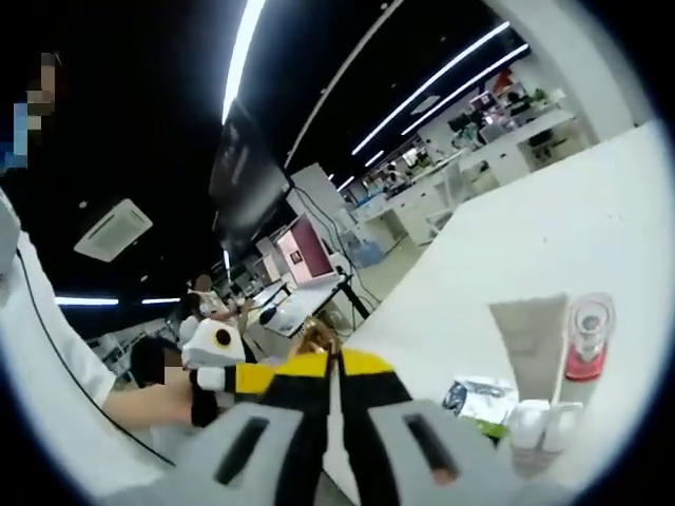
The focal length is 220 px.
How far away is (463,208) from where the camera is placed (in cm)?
94.2

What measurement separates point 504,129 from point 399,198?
2376 millimetres

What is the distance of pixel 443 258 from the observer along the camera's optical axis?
25.77 inches

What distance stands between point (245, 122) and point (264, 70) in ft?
7.189

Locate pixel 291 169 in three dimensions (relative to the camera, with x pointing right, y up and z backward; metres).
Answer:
(-1.006, 1.891, -4.762)

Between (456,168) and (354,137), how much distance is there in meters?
3.691

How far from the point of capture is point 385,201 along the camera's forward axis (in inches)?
145.18

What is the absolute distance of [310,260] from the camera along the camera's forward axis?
2.547 ft

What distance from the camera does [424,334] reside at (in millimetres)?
410

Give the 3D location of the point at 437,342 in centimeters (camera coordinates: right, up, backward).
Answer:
(19.3, -17.2, -36.3)

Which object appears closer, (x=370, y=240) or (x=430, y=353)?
(x=430, y=353)

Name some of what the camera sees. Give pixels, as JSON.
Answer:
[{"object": "red band", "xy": [585, 347]}, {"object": "grey tube", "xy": [532, 346]}]

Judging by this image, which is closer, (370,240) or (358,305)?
(358,305)

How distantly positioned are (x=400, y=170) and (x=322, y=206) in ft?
6.989

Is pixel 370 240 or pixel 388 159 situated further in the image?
pixel 388 159

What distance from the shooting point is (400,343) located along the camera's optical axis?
0.439m

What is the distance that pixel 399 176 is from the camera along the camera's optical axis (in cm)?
477.0

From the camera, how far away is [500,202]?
2.207ft
